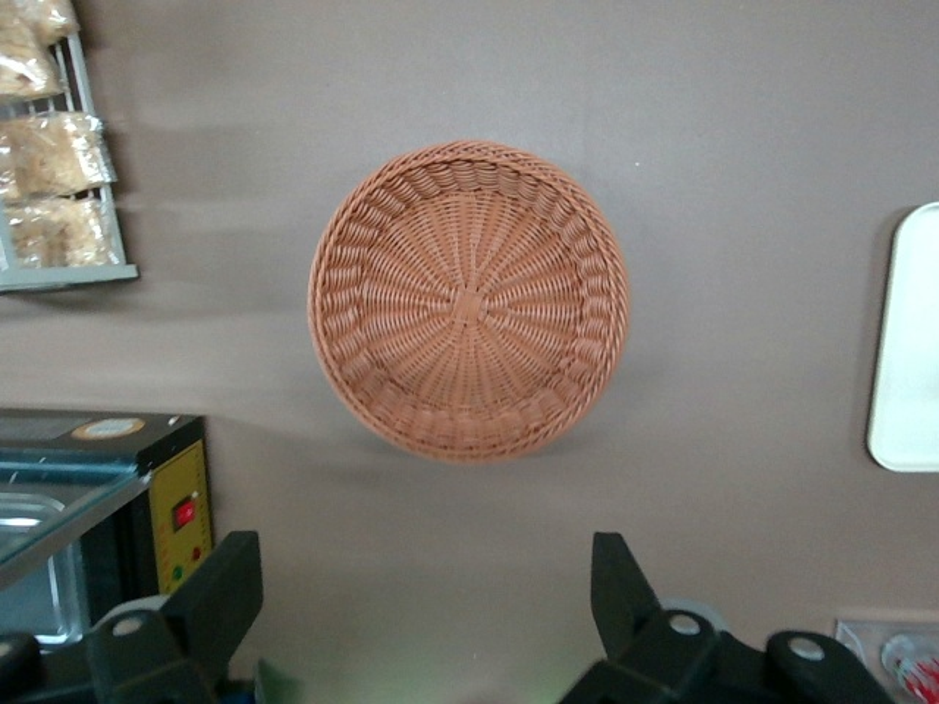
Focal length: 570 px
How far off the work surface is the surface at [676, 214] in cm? Approximately 0.0 cm
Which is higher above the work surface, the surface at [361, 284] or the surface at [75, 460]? The surface at [75, 460]
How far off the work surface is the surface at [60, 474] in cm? Approximately 12.0 cm
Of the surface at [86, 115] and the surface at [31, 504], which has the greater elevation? The surface at [31, 504]
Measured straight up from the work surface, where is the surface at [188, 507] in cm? Approximately 4.7 cm
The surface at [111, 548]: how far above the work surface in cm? Approximately 13.5 cm
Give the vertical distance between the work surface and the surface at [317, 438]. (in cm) Approximately 0.0 cm
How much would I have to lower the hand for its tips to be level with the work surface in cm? Approximately 42.2 cm
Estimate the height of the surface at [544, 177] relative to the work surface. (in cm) Approximately 5.6 cm
